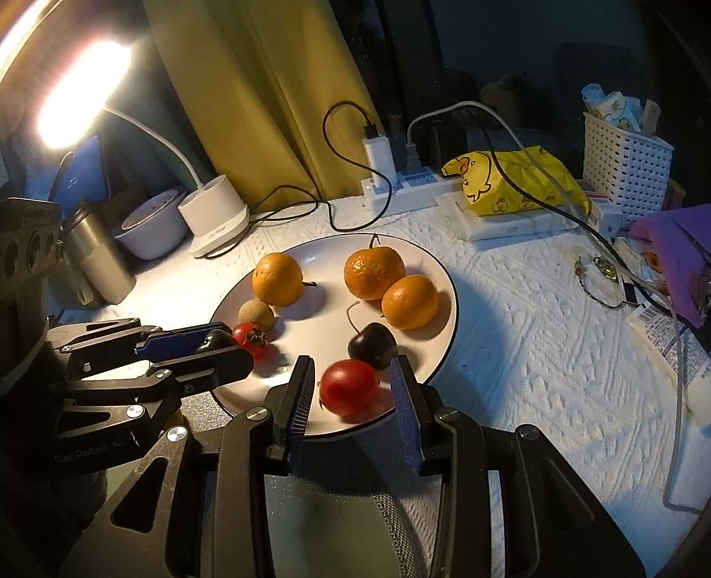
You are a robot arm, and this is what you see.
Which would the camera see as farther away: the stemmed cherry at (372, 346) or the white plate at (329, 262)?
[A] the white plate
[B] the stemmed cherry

A

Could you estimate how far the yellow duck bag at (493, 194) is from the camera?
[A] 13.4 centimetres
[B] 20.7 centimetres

B

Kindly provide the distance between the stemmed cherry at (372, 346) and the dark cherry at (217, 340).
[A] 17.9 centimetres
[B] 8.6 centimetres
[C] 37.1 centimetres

B

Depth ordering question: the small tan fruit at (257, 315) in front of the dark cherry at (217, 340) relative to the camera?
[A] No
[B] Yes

A

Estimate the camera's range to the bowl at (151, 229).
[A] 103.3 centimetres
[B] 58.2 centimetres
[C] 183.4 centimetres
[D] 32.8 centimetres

D

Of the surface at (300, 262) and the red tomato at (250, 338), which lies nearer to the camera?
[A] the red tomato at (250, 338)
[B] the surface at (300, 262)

A

